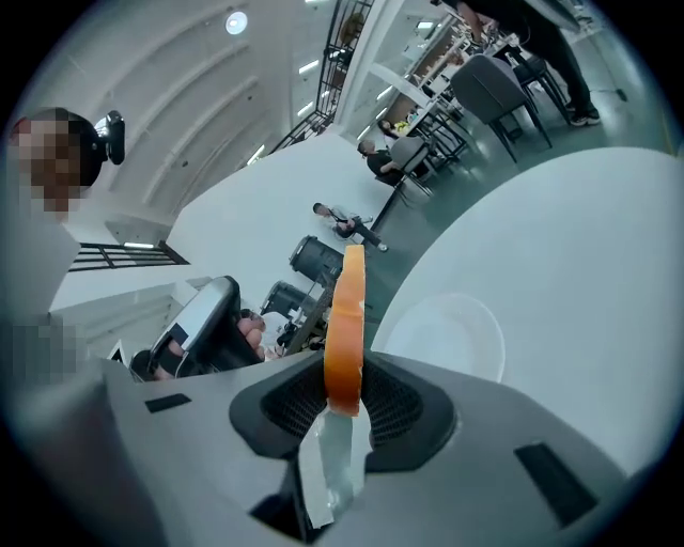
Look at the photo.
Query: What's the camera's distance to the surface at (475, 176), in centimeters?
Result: 121.4 cm
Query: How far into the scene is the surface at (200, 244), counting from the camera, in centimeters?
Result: 242.2 cm
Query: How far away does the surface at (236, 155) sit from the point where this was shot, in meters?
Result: 5.261 m
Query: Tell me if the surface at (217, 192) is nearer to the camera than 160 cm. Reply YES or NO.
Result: NO
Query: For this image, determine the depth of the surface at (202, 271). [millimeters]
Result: 2474 mm
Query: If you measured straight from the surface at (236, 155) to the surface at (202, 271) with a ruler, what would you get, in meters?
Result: 5.966 m
